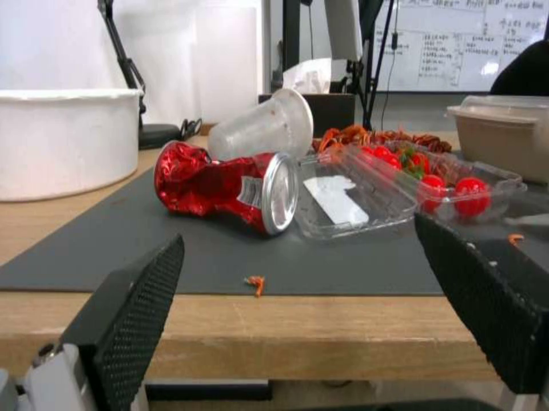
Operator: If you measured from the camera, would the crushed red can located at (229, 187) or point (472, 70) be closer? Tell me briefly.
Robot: That's the crushed red can located at (229, 187).
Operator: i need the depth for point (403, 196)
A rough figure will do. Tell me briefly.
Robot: Approximately 263 millimetres.
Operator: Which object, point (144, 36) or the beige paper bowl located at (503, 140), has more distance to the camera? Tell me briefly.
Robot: Point (144, 36) is further away.
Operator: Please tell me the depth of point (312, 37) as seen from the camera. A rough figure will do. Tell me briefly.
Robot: Depth: 2199 millimetres.
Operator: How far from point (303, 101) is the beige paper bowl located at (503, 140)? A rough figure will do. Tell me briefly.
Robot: I get 268 millimetres.
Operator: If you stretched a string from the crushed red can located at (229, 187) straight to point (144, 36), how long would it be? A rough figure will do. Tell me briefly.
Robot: Somewhere around 633 millimetres.
